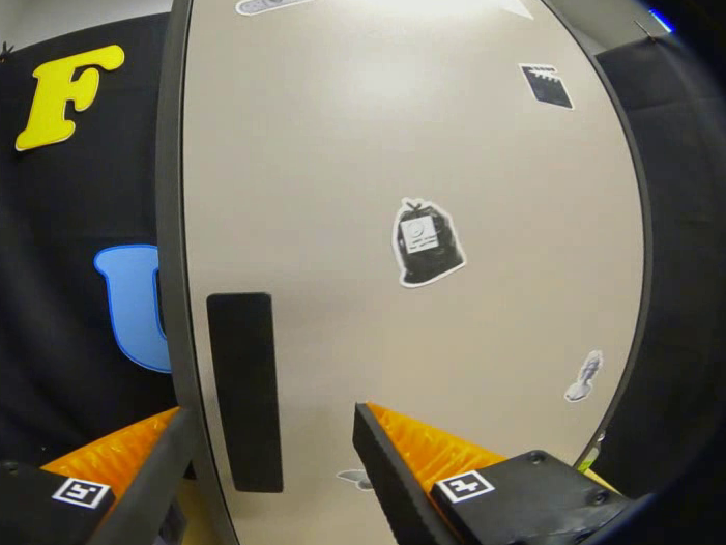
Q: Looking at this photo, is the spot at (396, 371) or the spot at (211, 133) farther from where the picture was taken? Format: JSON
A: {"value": "spot at (396, 371)"}
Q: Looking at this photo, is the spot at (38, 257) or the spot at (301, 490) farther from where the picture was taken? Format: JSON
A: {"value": "spot at (38, 257)"}
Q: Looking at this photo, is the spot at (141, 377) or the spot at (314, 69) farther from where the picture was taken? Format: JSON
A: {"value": "spot at (141, 377)"}
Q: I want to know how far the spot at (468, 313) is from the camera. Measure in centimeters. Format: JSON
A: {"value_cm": 20.2}
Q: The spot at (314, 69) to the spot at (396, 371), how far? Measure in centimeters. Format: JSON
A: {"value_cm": 21.3}
